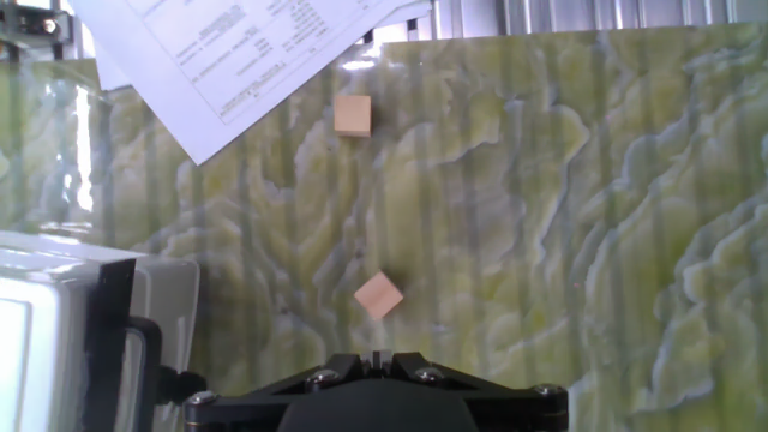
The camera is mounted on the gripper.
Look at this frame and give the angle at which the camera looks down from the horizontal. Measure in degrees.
88 degrees
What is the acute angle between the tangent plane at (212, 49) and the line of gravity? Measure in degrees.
89 degrees
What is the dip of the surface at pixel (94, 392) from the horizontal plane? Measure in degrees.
78 degrees
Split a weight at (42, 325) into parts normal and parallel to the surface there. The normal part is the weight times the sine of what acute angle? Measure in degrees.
86 degrees
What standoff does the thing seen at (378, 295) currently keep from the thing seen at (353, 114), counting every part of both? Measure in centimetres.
11.5 centimeters
